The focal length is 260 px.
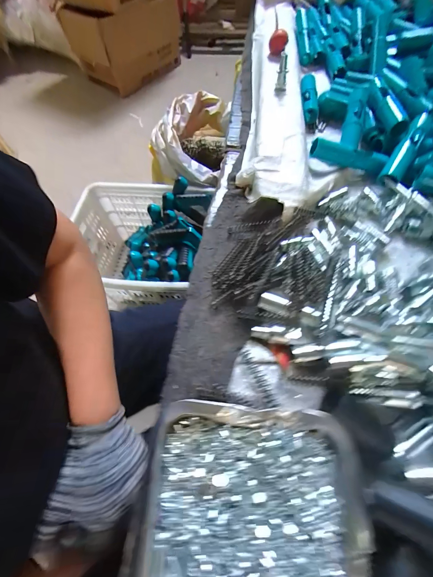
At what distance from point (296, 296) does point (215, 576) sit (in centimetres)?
25.6

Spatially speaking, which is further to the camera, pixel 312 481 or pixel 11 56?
pixel 11 56

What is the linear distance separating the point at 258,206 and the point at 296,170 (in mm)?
74

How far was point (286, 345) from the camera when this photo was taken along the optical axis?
287mm

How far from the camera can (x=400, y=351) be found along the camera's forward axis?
263 millimetres

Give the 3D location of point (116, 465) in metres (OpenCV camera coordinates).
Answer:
(-0.108, 0.190, 0.274)

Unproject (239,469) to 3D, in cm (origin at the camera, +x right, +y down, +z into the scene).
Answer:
(2.1, 16.4, 23.1)

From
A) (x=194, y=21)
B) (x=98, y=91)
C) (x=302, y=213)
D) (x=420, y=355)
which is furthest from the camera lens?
(x=194, y=21)

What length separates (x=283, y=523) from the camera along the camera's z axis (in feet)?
0.695

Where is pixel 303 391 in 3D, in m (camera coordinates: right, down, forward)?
(0.092, 0.110, 0.272)

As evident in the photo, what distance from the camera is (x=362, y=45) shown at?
566 mm

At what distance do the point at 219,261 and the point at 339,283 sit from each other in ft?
0.507

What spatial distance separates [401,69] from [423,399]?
1.977 ft

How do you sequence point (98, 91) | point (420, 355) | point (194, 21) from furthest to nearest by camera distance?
point (194, 21) → point (98, 91) → point (420, 355)

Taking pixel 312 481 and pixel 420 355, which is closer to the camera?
pixel 312 481

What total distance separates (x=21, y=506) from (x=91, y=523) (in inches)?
2.61

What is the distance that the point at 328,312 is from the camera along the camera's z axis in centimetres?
29.7

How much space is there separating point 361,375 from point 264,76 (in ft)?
1.760

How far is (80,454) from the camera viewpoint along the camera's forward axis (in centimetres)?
26.7

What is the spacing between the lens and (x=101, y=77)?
1.591 m

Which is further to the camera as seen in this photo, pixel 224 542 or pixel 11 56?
pixel 11 56

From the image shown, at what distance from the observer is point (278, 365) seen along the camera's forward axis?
0.935 feet

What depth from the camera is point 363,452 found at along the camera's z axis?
0.235 meters
